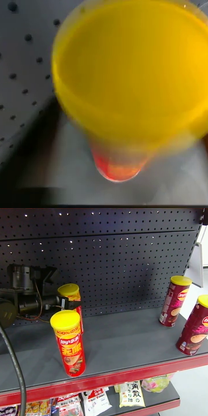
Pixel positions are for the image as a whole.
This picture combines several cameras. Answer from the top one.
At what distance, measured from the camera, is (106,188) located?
0.25m

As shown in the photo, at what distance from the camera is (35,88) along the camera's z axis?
0.22m

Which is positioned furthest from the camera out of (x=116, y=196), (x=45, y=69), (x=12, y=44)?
(x=116, y=196)

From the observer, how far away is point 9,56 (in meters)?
0.17

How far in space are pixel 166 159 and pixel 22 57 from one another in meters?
0.21

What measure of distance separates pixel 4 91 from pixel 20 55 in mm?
42

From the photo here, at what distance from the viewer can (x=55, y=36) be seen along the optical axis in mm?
187

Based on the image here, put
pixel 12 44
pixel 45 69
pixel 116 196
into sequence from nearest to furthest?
1. pixel 12 44
2. pixel 45 69
3. pixel 116 196

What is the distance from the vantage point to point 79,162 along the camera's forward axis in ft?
0.89

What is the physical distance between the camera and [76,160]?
272 millimetres

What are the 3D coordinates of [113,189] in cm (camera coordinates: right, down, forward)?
(1.2, 11.2, 24.9)

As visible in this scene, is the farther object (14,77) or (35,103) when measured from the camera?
(35,103)

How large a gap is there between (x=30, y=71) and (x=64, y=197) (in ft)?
0.54

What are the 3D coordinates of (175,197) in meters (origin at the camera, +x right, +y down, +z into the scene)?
(0.090, 0.117, 0.233)

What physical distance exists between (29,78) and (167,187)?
210 mm

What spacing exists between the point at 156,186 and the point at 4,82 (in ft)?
0.70

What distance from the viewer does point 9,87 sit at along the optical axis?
0.20m

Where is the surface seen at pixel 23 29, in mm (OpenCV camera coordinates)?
(-67, -62, 165)

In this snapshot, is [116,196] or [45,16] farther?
[116,196]

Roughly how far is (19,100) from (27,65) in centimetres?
4.6

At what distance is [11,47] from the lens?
168mm

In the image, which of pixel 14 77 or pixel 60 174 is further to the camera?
pixel 60 174

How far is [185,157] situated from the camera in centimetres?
25.7
